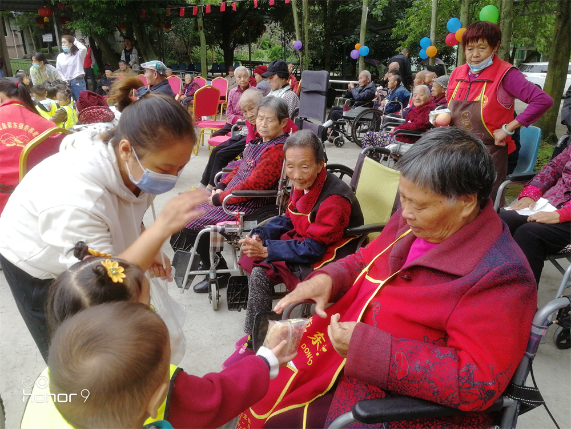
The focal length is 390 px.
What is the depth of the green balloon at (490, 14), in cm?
552.7
